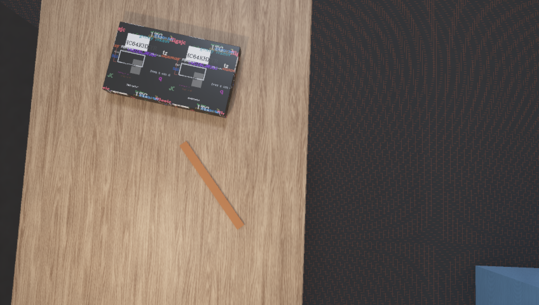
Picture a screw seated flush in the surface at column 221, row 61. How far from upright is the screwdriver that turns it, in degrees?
0 degrees.
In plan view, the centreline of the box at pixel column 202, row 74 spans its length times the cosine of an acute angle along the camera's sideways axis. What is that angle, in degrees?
12 degrees.
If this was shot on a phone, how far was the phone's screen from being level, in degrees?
6 degrees.
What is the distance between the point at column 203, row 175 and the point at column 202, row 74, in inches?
8 inches.
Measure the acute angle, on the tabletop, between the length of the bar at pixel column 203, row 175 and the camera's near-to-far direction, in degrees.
37 degrees.
